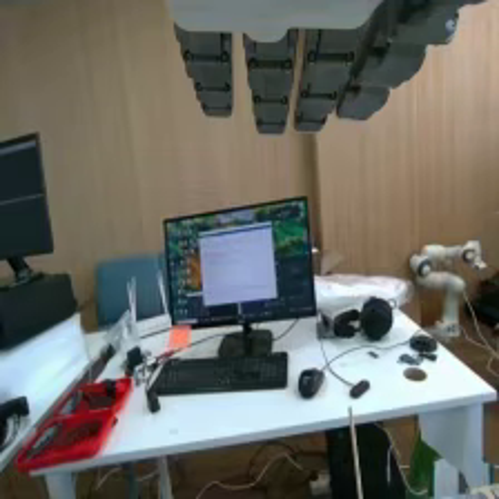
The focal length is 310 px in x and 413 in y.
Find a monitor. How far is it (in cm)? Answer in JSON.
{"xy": [246, 266], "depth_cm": 112.5}
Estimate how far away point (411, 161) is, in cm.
262.3
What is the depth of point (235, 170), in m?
2.740
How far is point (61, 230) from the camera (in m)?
2.714
